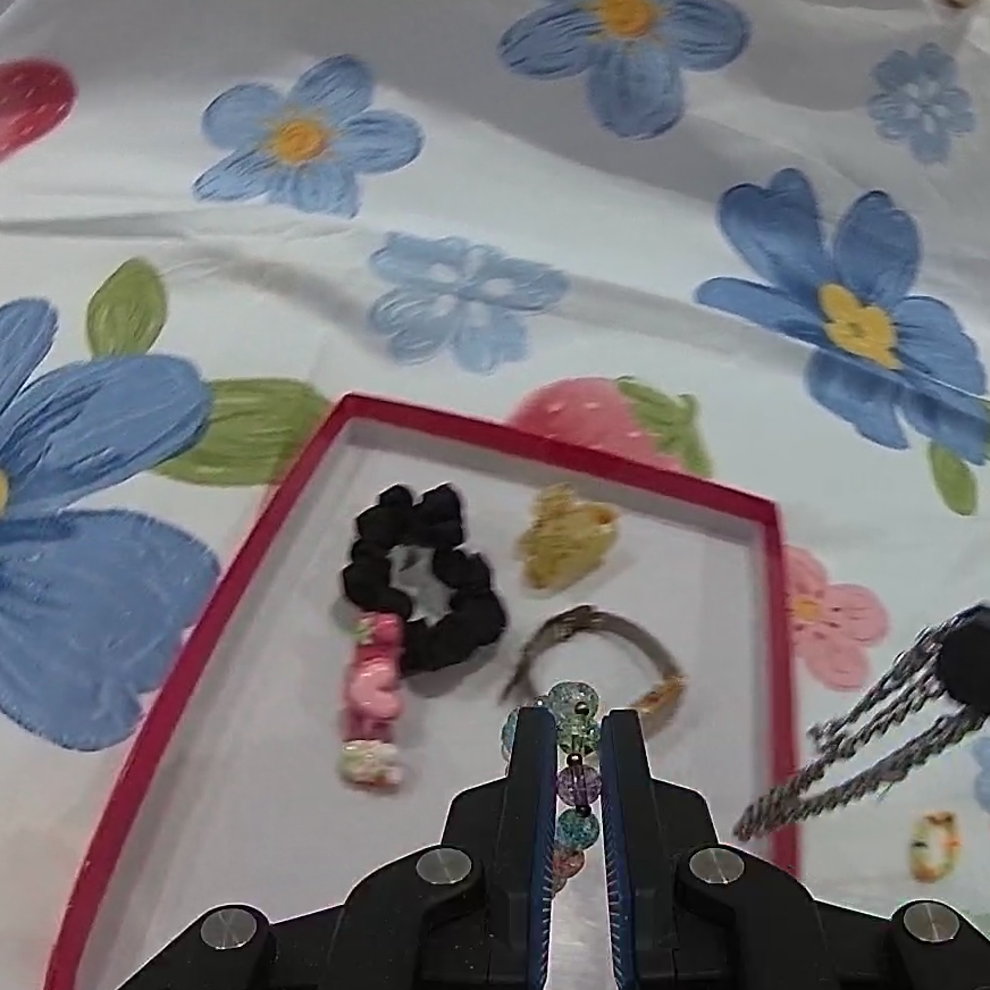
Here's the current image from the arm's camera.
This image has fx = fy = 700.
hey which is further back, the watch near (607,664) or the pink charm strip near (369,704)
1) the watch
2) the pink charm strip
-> 1
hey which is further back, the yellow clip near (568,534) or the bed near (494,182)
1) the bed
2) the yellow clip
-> 1
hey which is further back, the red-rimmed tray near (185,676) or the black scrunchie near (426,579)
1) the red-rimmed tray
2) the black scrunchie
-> 2
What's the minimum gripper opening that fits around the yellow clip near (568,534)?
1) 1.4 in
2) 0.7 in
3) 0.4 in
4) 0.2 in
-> 1
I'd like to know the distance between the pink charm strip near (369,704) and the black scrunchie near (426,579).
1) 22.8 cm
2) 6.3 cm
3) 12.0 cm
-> 2
